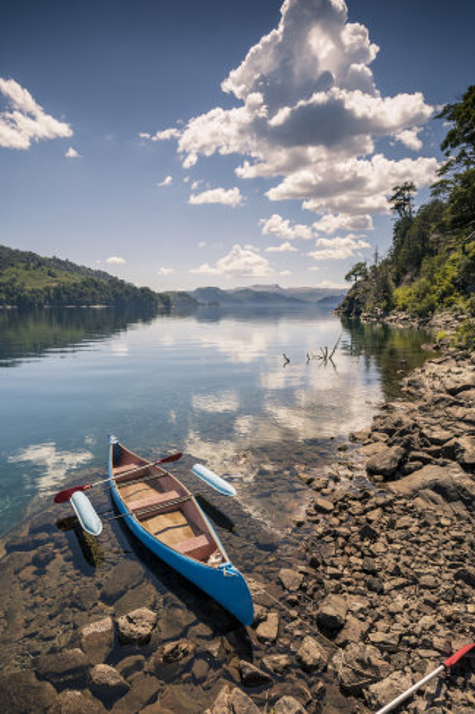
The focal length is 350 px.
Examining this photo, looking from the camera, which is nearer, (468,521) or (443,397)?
(468,521)

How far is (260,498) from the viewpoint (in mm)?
15132

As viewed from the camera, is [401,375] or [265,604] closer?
[265,604]

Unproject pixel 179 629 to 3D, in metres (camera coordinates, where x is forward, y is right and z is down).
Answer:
(8.62, -1.57, 7.32)

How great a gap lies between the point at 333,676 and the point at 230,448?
13.8 metres

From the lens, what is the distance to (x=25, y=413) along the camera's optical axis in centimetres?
2753

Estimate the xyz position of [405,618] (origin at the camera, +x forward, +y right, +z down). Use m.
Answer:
(8.01, 3.96, 6.23)

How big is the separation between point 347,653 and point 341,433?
16.2 m

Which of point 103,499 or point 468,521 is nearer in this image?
point 468,521

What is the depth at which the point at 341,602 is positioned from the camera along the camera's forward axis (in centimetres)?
879

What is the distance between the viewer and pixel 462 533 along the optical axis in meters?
11.1

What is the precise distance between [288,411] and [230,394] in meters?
7.20

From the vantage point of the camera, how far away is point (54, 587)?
10.2 metres

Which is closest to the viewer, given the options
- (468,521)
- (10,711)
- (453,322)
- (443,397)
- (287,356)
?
(10,711)

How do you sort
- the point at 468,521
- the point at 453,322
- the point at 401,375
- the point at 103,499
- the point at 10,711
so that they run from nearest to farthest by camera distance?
the point at 10,711, the point at 468,521, the point at 103,499, the point at 401,375, the point at 453,322

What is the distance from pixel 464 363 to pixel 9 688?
3854 cm

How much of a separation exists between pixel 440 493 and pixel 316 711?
9075 mm

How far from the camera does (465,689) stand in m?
6.35

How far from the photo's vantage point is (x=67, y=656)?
25.3 ft

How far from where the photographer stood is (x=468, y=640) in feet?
24.0

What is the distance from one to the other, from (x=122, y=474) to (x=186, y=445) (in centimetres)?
656

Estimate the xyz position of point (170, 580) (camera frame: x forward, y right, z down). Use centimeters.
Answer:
(1064, -220, 730)

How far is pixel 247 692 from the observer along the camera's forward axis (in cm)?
692
